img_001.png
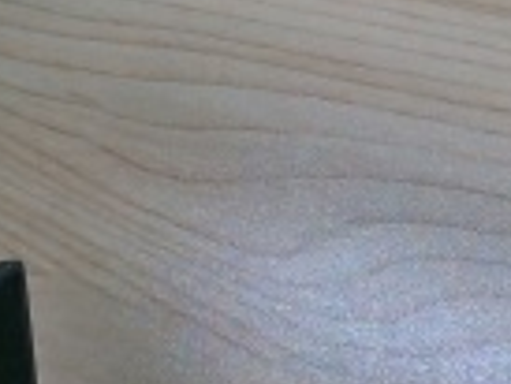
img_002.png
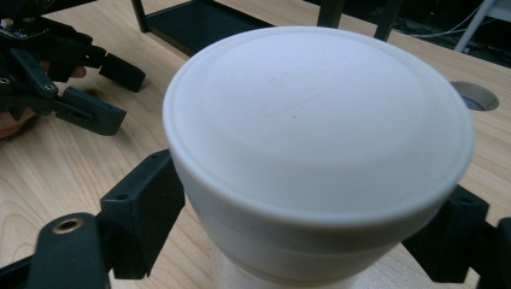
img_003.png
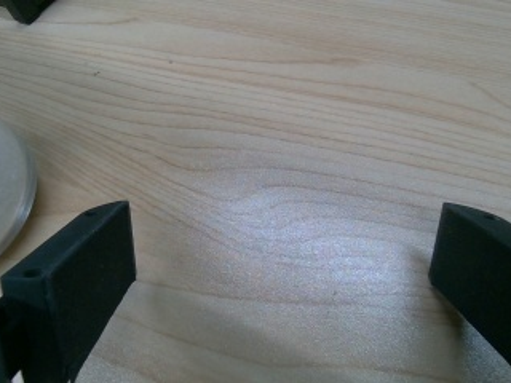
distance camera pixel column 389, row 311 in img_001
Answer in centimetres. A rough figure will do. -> 8 cm
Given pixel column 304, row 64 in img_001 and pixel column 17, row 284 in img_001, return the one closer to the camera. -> Pixel column 17, row 284 in img_001
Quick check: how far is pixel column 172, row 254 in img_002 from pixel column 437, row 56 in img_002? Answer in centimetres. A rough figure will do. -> 33 cm
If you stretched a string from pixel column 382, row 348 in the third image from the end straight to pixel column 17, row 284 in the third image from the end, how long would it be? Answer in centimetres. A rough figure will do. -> 3 cm
